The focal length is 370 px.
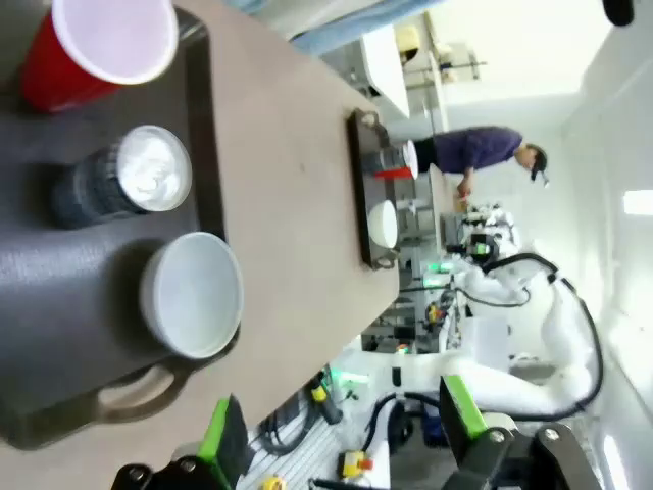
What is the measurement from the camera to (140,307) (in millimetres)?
307

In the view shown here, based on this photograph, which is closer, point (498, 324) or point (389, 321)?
point (498, 324)

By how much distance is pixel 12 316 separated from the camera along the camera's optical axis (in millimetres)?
191

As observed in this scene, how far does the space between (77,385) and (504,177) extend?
4.488 metres

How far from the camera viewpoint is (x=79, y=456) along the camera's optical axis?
222 mm

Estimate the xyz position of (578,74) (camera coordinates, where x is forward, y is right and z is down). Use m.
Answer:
(2.988, 2.695, -1.891)

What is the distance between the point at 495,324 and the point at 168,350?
248.9cm

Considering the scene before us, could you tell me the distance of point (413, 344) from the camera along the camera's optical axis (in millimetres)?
2651

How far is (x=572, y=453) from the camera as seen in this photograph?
67 mm

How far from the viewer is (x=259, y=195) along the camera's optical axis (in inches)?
19.75

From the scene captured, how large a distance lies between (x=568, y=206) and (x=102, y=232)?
4493 mm

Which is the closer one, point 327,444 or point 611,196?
point 327,444

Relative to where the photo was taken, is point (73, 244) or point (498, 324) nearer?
point (73, 244)

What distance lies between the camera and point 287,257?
563 mm

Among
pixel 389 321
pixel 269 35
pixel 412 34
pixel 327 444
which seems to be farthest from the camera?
pixel 412 34

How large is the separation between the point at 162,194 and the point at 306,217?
431 mm

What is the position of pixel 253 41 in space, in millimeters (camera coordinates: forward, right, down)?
(496, -111, -319)

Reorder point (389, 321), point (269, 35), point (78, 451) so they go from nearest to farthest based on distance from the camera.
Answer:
point (78, 451) → point (269, 35) → point (389, 321)

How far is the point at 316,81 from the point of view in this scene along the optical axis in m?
0.698

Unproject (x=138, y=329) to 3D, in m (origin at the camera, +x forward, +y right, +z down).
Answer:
(0.304, -0.172, 0.072)

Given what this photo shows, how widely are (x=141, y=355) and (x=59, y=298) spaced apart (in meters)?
0.100

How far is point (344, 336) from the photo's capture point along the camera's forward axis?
0.744 meters

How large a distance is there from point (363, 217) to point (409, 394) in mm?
515
